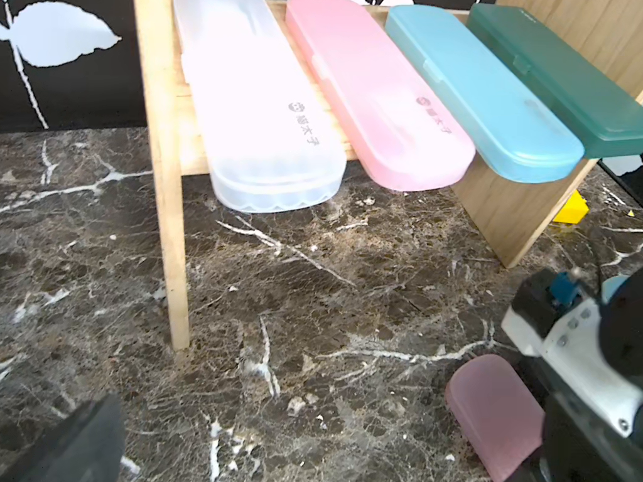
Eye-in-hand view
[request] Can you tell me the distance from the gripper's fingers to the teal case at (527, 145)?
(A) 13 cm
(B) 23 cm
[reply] B
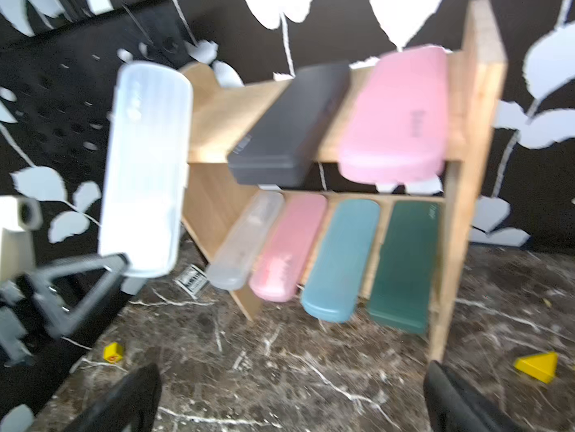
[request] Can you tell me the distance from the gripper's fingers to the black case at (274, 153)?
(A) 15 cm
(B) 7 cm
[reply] A
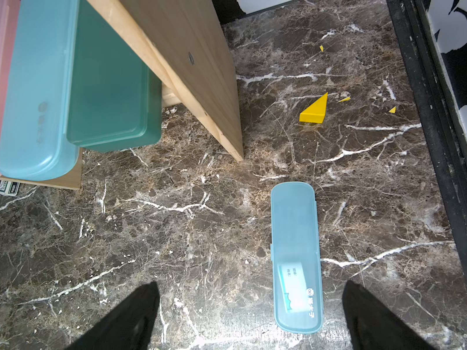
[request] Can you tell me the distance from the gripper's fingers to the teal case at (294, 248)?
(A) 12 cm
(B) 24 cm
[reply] B
